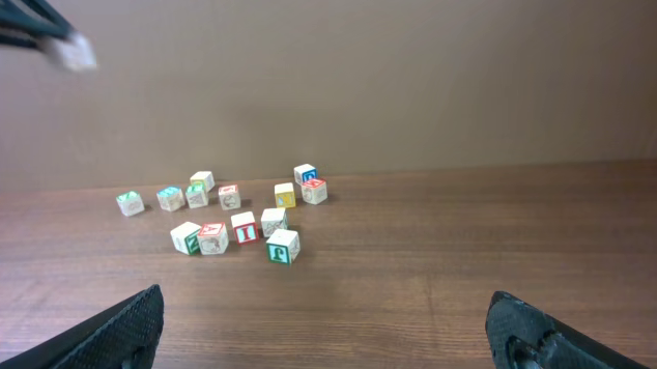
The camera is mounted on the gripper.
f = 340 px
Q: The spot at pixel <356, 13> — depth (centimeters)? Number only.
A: 52.2
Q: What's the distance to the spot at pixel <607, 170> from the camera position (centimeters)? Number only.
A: 55.8
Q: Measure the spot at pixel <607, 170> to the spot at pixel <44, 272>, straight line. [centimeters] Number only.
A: 86.1
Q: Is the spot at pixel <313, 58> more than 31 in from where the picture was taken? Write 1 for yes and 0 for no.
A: 0
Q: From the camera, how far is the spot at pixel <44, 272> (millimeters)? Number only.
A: 437
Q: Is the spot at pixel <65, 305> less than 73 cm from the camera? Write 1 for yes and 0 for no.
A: 1
